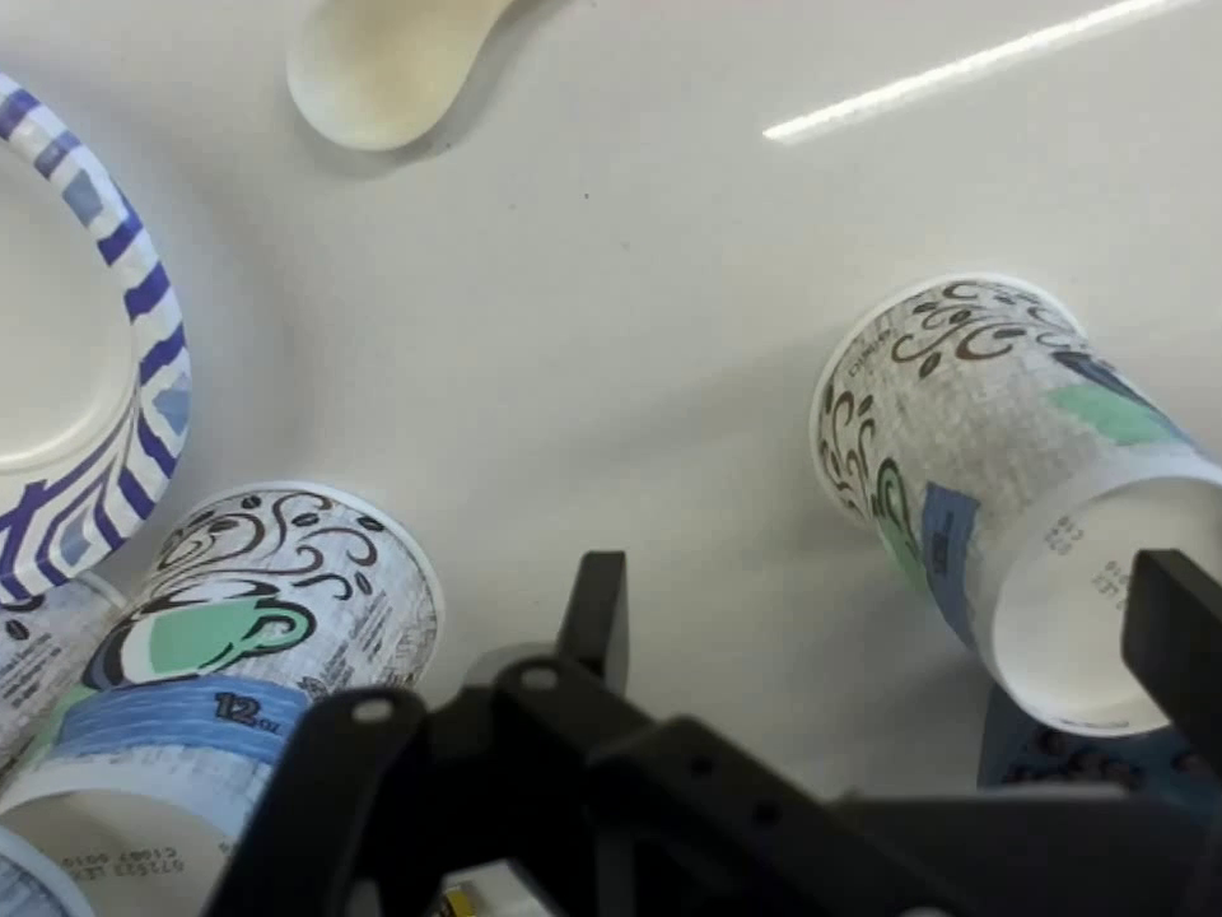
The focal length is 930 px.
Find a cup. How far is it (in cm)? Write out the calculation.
Location: (1015, 469)
Edges: (931, 595), (1148, 399)
Size in the image = √((1148 − 931)² + (595 − 399)²) = 292 px
Physical size ≈ 6.0 cm
Distance = focal length × physical size ÷ size in the image = 930 × 6.0 ÷ 292 = 19.1 cm
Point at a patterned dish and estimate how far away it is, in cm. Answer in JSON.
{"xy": [19, 494], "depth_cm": 26.5}
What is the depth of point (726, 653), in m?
0.32
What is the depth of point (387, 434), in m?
0.28
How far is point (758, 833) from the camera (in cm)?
8.2
